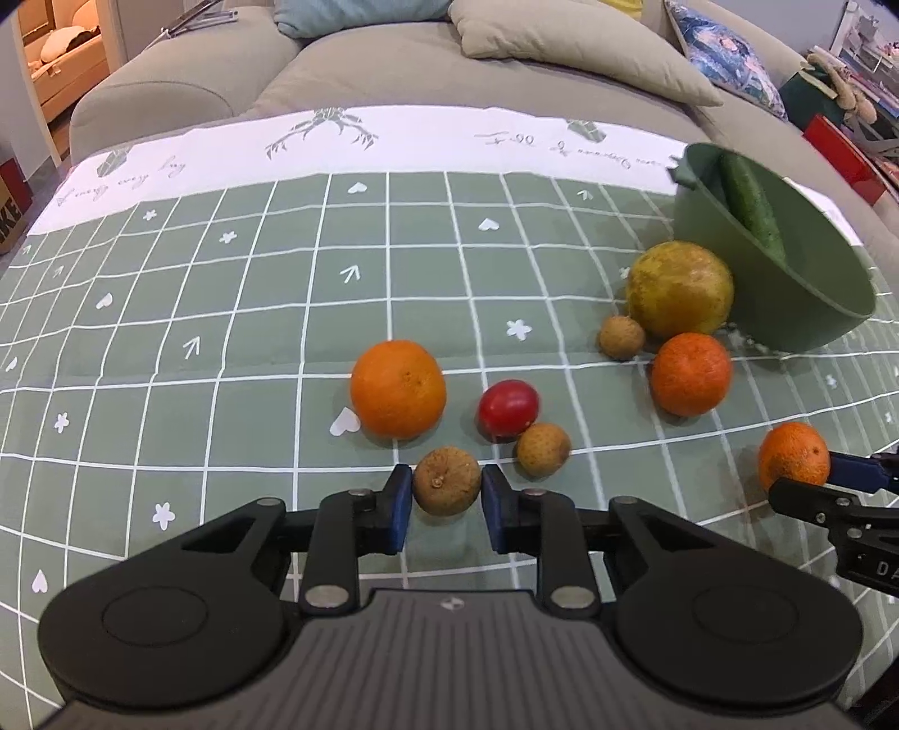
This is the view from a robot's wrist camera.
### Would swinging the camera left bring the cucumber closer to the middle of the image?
No.

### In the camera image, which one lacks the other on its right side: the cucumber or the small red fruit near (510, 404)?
The cucumber.

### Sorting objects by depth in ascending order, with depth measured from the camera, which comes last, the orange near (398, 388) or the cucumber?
The cucumber.

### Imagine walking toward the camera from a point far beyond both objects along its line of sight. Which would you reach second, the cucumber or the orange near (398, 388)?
The orange.

